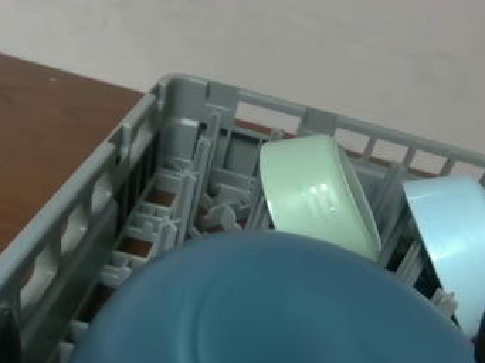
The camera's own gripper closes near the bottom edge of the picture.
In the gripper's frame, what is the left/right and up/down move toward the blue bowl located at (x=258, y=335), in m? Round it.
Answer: right by 0.01, down by 0.05
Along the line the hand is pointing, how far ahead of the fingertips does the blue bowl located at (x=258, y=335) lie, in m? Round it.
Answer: 0.05
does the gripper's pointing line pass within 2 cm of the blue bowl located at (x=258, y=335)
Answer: no
